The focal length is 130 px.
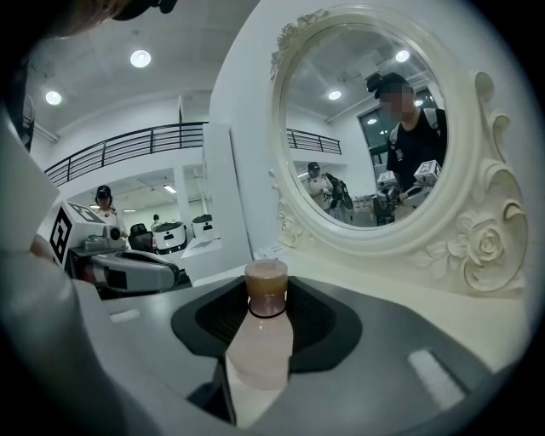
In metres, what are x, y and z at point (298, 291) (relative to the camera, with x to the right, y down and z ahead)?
(0.019, 0.053, 0.081)

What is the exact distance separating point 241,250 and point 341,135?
1.096 metres

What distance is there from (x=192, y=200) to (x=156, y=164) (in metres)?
1.482

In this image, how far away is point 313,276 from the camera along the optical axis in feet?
0.941

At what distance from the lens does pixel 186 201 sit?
8.675 feet

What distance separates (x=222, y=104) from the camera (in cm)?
124.5

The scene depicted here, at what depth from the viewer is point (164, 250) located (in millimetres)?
1761

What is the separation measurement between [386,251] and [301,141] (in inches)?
14.76

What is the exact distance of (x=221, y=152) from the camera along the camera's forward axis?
1045 millimetres

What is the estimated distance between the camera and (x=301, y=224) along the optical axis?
41.8 centimetres

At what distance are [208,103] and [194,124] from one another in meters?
1.107

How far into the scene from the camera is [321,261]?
0.346 metres

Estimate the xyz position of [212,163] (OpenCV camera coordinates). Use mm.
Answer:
(-508, -453, 1010)

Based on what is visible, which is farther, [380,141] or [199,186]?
[199,186]

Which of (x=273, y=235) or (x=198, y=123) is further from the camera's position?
(x=198, y=123)

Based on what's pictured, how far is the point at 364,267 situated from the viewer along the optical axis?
0.235 meters

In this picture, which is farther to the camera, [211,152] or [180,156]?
[180,156]

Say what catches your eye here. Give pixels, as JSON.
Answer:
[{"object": "small bottle", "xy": [260, 341]}]
